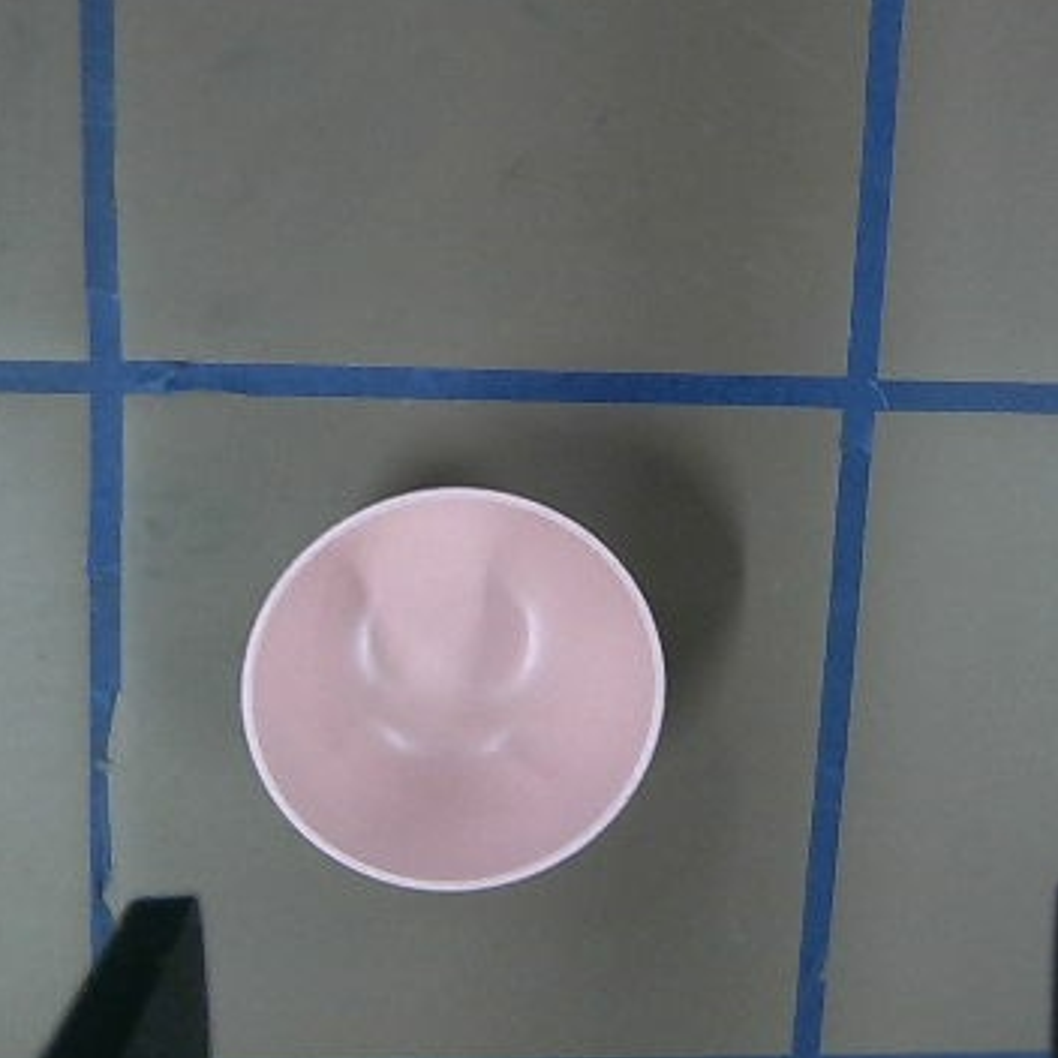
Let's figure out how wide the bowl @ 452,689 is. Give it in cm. 11.8cm
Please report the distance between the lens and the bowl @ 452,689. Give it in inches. 17.3in
